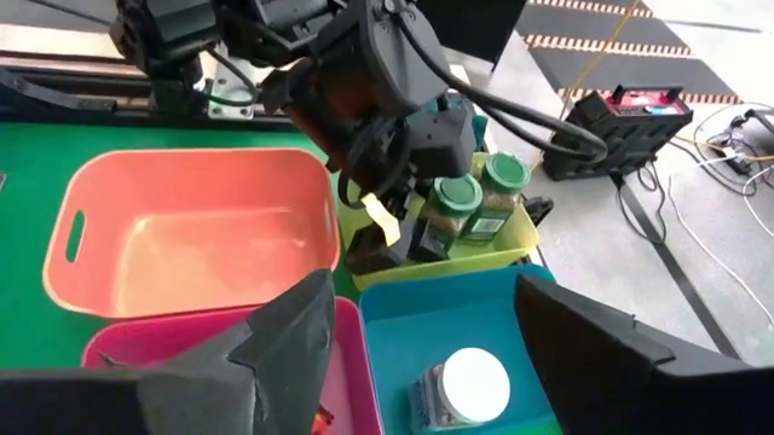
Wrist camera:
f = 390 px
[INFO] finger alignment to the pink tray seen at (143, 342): 195 mm left, 129 mm down
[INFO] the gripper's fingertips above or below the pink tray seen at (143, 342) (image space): above
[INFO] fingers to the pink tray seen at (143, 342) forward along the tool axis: 140 mm
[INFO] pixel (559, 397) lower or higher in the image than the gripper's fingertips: lower
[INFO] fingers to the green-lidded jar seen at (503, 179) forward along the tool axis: 258 mm
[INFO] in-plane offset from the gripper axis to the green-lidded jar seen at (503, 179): 91 mm right, 36 mm down
